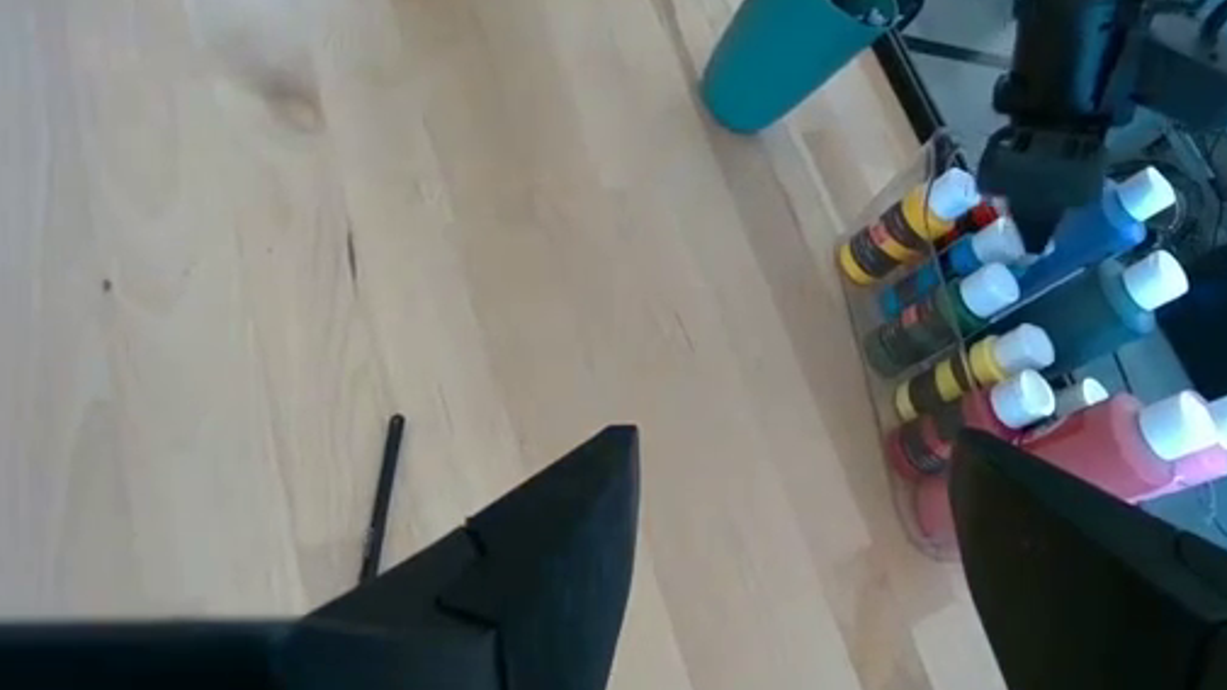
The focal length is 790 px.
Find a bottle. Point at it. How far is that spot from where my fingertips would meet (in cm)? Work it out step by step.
Where the fingertips would meet: pixel (806, 462), depth ~ 10.9 cm
Bottle: pixel (953, 312), depth ~ 45.7 cm
Ahead = object depth - fingertip depth = 45.7 - 10.9 = 34.8 cm
Right of the fingertips ~ 11.9 cm
Down from the fingertips ~ -2.8 cm
Straight-line distance = sqrt(ahead**2 + right**2 + down**2) = sqrt(34.8**2 + 11.9**2 + (-2.8)**2) = 36.9 cm
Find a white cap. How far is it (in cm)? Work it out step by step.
Pixel: (1179, 433)
Edges: (1146, 439), (1209, 414)
Size in the image = sqrt((1209 - 1146)**2 + (439 - 414)**2) = 68 px
Physical size ~ 3.1 cm
Depth = focal length * physical size / size in the image = 790 * 3.1 / 68 = 36.0 cm
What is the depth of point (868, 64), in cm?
69.5
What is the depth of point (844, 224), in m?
0.57
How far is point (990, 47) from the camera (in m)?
3.09
